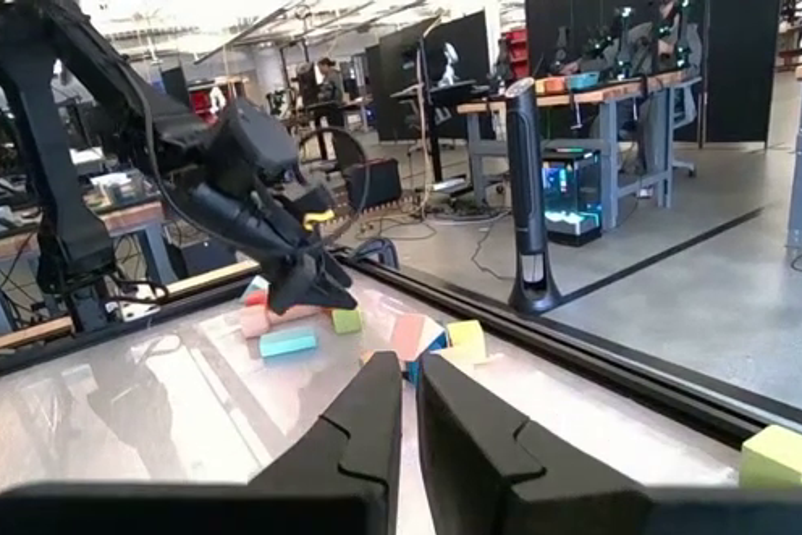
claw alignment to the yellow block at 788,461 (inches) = 8.6 right / 4.9 down
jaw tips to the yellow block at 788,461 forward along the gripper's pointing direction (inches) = 5.0
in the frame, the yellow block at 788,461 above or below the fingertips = below
